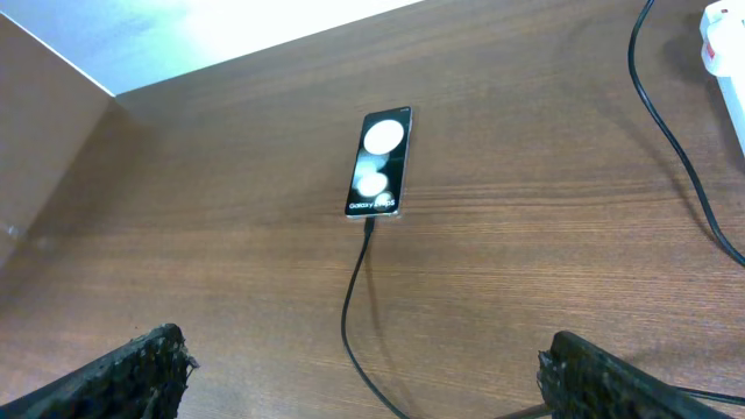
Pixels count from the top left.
Operator: How far off are the gripper fingertips from the phone?
Robot: It's 38.3 cm.
